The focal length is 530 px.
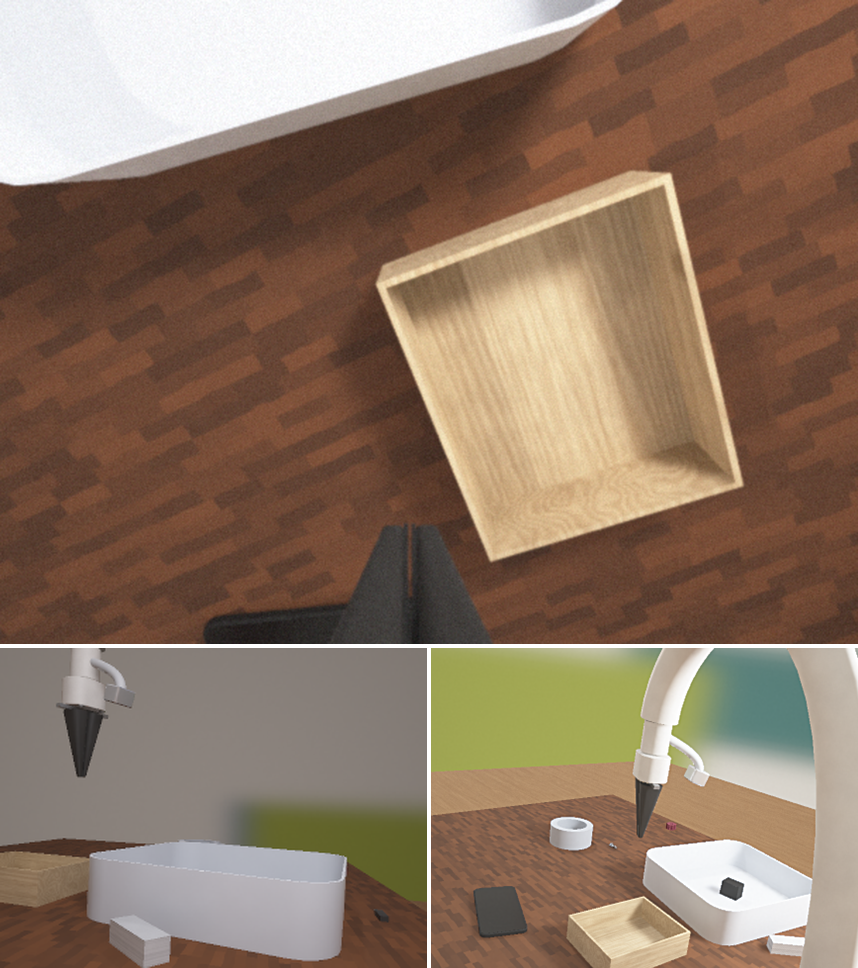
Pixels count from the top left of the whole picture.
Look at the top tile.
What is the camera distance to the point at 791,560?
32.5 cm

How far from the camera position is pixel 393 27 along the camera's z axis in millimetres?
235

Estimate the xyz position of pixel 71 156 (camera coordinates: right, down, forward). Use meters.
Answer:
(-0.170, -0.078, 0.249)

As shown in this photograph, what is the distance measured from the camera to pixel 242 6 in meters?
0.232

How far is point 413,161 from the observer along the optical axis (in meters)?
0.255

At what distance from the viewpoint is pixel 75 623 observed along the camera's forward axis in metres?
0.334

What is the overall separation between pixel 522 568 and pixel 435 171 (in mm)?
238

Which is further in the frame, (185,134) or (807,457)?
(807,457)

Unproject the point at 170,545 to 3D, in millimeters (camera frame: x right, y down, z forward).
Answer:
(-157, 135, 317)

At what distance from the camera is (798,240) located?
0.269m

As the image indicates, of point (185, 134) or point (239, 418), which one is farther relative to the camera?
point (239, 418)

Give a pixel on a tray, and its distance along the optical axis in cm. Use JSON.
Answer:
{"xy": [567, 364], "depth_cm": 28.3}

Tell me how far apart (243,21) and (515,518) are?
10.88 inches

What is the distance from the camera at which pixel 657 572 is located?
0.326 m

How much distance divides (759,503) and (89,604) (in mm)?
412

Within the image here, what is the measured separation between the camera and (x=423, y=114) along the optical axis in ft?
0.817

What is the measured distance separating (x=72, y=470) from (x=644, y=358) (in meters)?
0.326
